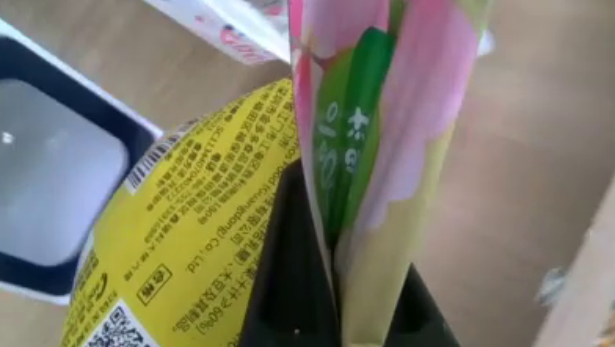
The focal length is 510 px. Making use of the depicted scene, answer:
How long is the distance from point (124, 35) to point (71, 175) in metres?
0.10

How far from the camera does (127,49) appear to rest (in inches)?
11.59

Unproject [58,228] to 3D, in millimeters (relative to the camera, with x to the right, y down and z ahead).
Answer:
(-114, 25, 225)

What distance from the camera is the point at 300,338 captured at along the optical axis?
0.245ft

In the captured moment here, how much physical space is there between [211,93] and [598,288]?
26.5 cm

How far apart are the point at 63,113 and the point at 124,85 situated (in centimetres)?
9.2

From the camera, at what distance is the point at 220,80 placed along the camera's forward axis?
35.8cm

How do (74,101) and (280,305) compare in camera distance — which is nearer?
(280,305)

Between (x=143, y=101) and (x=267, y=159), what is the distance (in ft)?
0.72

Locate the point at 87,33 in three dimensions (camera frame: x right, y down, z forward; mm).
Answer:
(-119, -75, 271)

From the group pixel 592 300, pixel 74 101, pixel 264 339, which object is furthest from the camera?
pixel 592 300

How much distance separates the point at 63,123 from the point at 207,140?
111 millimetres

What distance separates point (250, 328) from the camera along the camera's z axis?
75mm

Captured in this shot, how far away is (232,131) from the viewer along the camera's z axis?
0.13 m

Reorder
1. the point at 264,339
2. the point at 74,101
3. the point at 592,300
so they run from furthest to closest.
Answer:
1. the point at 592,300
2. the point at 74,101
3. the point at 264,339

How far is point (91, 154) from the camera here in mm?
225

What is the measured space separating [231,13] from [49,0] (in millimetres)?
99

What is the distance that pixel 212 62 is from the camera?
34.8 cm

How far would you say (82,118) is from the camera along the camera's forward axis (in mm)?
217

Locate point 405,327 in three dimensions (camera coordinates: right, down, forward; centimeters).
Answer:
(1.5, 2.4, 8.0)

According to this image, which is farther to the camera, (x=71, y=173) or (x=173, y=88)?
(x=173, y=88)

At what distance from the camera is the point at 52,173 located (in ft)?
0.70
